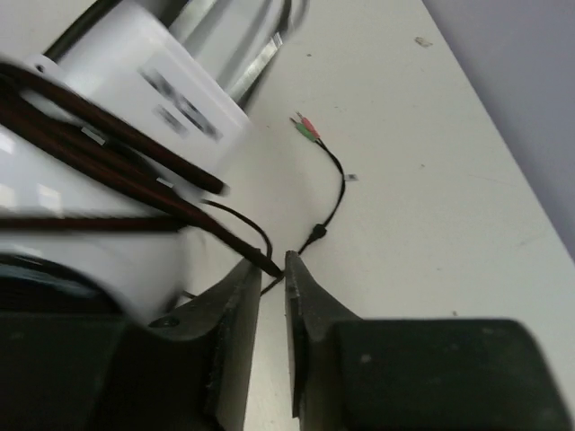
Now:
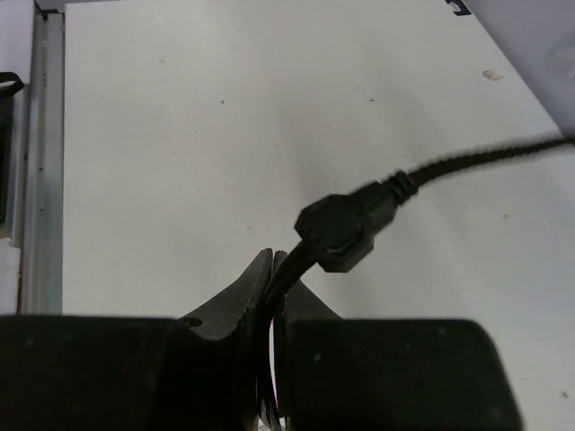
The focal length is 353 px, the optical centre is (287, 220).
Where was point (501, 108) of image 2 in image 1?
[428, 71]
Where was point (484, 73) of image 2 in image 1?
[416, 39]
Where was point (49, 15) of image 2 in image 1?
out of view
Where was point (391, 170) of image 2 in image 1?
[323, 121]
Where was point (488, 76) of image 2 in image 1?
[419, 42]
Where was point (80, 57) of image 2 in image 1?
out of view
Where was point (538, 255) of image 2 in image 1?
[446, 200]
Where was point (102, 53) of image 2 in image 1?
out of view
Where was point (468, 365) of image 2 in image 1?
on the gripper
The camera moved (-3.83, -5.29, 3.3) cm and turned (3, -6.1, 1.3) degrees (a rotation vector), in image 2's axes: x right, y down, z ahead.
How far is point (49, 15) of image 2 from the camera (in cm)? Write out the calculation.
Match in image 1: out of view, so can't triangulate
Depth: about 56.4 cm
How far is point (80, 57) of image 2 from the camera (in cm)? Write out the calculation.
Match in image 1: out of view, so can't triangulate
Depth: about 50.9 cm
